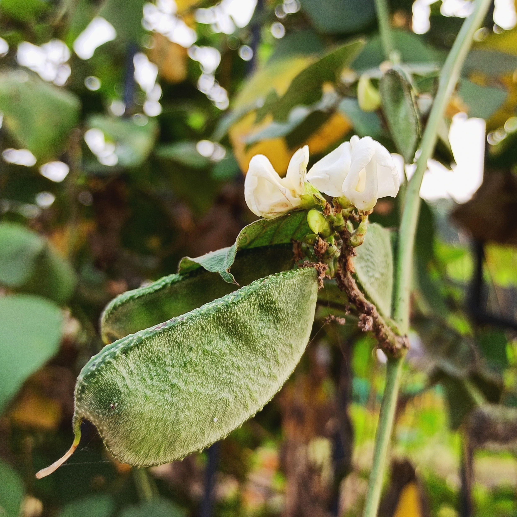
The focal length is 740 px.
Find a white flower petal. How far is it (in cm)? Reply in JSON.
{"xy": [267, 190], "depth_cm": 14.0}
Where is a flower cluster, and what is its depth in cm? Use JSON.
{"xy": [326, 176], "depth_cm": 13.6}
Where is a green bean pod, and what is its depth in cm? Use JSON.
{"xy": [197, 371], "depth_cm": 12.5}
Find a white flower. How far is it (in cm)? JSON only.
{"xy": [357, 173], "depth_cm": 13.2}
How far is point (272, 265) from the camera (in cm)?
14.8
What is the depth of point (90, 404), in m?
0.117
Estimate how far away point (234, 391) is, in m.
0.127
